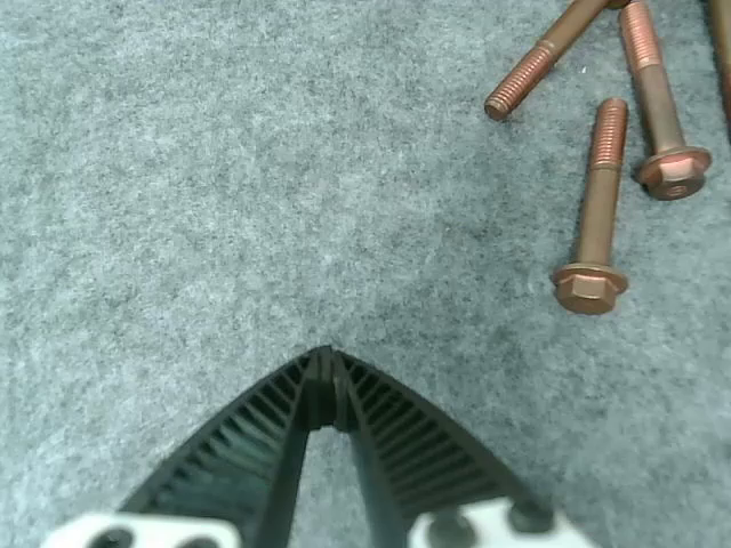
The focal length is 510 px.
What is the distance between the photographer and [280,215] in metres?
0.173

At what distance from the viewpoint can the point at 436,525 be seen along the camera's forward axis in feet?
0.238

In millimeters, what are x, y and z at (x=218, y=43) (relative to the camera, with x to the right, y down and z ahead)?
(-55, -86, 194)

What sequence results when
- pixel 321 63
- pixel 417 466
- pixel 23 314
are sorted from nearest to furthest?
pixel 417 466
pixel 23 314
pixel 321 63

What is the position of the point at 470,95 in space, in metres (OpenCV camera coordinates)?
(0.038, -0.064, 0.184)

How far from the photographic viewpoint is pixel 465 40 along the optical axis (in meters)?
0.191

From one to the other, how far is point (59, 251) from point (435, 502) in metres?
0.152

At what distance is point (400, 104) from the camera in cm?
18.4

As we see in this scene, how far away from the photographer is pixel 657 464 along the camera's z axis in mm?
147

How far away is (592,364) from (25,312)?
17.8cm

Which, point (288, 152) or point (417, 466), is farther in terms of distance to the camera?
point (288, 152)

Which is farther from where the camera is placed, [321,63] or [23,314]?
[321,63]

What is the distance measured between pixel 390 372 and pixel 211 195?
3.33 inches

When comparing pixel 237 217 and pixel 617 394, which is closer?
pixel 617 394

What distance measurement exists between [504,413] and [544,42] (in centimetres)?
12.4

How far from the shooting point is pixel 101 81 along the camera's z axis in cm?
19.0

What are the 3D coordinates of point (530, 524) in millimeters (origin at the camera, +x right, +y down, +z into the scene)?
(23, 35, 73)

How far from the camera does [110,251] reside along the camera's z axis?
0.562 ft

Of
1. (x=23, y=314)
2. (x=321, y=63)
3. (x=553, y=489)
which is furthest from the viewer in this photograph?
(x=321, y=63)

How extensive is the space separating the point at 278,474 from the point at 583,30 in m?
0.179

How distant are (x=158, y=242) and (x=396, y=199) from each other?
0.081 m

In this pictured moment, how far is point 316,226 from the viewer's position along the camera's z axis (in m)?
0.172

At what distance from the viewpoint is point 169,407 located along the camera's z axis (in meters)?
0.156
